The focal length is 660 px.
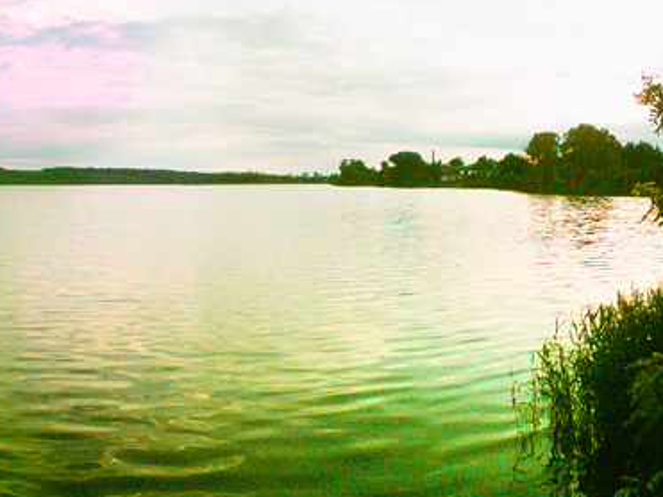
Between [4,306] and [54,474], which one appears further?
[4,306]

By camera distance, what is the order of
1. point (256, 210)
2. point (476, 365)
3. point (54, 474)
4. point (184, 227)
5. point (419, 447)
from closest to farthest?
1. point (54, 474)
2. point (419, 447)
3. point (476, 365)
4. point (184, 227)
5. point (256, 210)

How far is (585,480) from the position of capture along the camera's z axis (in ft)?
23.0

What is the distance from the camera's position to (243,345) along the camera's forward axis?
1282 centimetres

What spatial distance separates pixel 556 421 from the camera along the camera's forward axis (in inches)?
302

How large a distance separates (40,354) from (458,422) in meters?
7.45

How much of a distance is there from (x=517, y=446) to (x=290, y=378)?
12.7 ft

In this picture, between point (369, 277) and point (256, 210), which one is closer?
point (369, 277)

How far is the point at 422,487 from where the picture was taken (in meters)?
6.95

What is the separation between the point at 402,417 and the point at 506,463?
1.69 metres

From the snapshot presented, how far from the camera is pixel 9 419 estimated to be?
8.21 metres

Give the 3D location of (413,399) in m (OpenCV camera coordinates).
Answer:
(1.17, 2.18, 9.68)

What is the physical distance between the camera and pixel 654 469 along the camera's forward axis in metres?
6.55

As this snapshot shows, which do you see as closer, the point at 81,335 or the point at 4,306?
the point at 81,335

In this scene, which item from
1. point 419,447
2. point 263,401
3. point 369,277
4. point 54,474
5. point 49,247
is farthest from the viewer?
point 49,247

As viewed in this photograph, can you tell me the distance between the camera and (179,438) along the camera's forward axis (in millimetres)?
7891

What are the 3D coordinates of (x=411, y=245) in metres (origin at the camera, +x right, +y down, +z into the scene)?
(3.88, -0.13, 32.76)

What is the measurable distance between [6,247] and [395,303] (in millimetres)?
20865

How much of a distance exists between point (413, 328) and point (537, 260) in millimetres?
14196

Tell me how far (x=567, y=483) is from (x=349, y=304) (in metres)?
10.6

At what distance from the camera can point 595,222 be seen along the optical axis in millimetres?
48984

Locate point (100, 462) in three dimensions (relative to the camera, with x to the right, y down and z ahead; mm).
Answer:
(-2513, 2327, 7033)

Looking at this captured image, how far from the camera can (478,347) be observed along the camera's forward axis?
12888 mm
